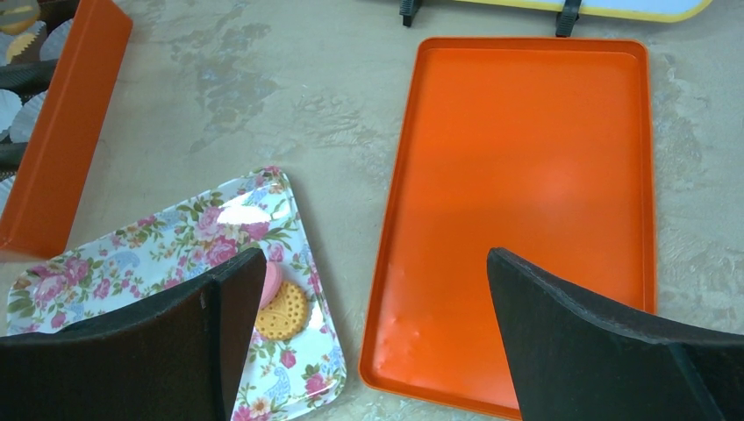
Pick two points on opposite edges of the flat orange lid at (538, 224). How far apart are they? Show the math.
True size ≈ 20.7 cm
Endpoints: (388, 201), (655, 243)
Size in pixels = √((655 − 388)² + (243 − 201)²) = 270 px
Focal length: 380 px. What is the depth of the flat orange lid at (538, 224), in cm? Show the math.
Depth = focal length × true size / size in pixels = 380 × 20.7 / 270 = 29.1 cm
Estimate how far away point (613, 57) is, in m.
0.34
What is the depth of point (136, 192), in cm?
39.3
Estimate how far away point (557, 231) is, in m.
0.30
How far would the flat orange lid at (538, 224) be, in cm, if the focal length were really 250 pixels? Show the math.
Depth = focal length × true size / size in pixels = 250 × 20.7 / 270 = 19.2 cm
